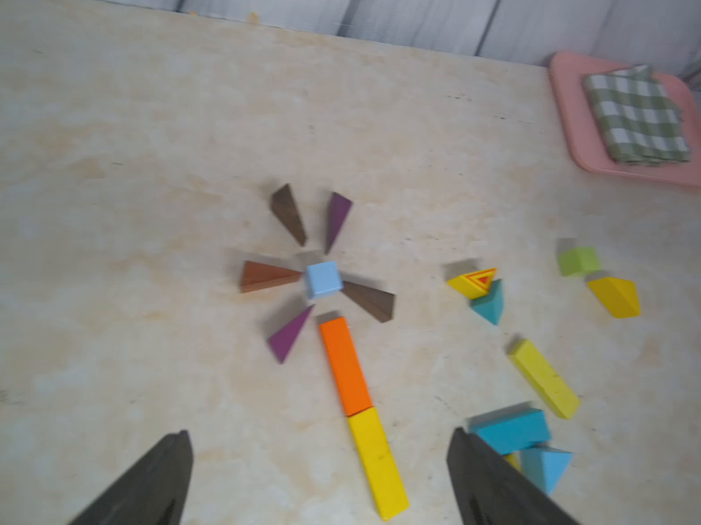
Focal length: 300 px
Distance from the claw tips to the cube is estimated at 22 cm.
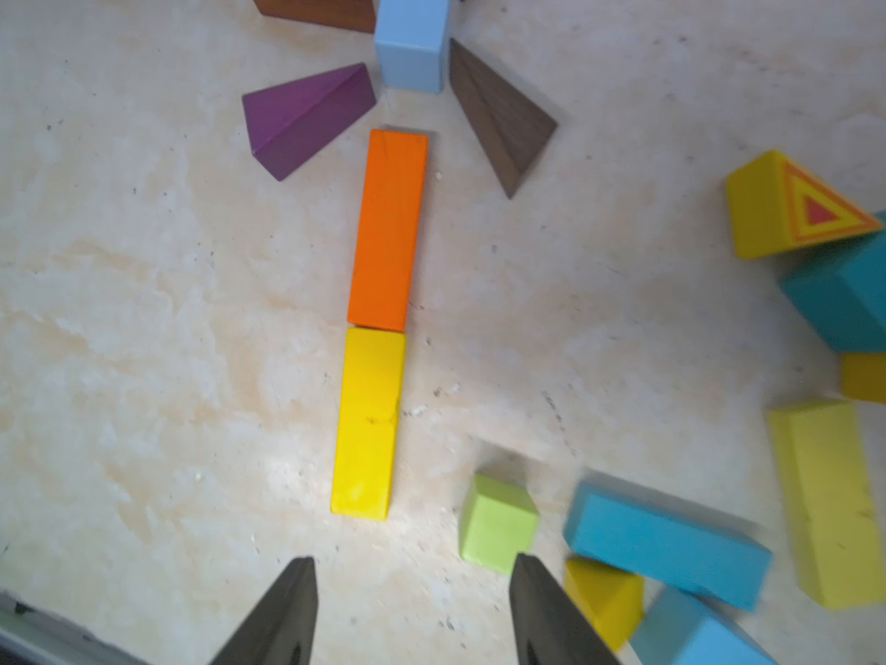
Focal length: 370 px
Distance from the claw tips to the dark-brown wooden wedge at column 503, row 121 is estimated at 16 cm.
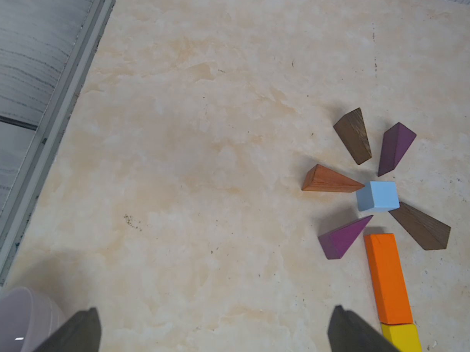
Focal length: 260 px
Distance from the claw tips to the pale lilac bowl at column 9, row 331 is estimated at 26 cm.
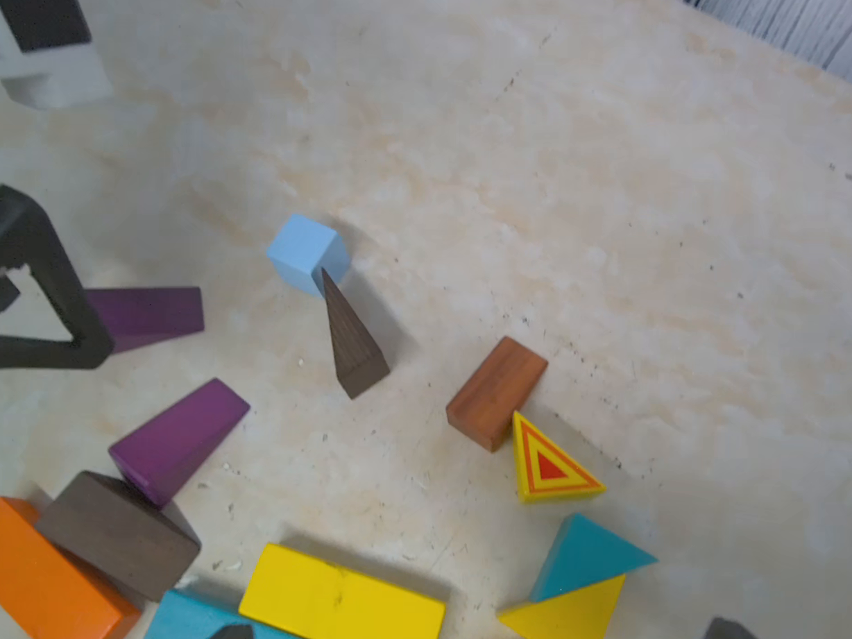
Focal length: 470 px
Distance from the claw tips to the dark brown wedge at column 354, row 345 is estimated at 17 cm.
